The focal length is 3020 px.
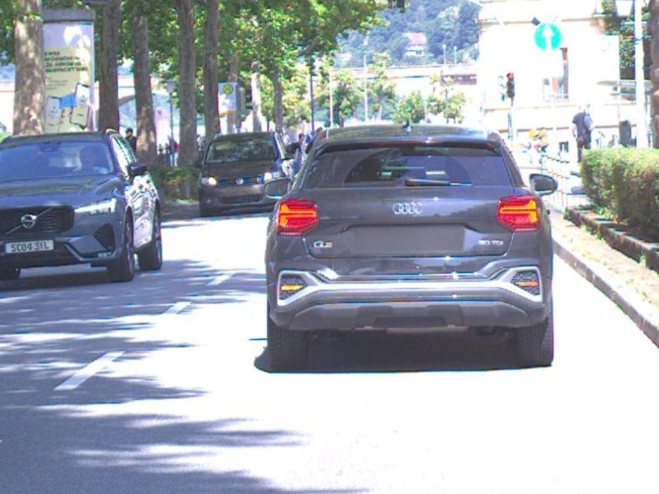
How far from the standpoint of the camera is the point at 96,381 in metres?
18.2

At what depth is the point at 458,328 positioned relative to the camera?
17.8 m

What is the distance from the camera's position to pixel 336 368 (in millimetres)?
18710

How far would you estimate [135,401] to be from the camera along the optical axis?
16.9 meters

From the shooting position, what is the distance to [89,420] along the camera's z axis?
15.6 metres

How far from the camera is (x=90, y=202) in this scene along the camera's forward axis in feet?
104

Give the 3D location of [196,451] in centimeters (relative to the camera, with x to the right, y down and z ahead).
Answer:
(-62, 95, 1422)

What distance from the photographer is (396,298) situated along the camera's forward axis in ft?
58.1

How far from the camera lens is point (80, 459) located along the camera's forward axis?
550 inches

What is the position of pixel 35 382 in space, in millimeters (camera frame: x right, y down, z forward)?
(-1783, 814, 18408)

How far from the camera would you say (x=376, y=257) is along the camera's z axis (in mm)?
17738
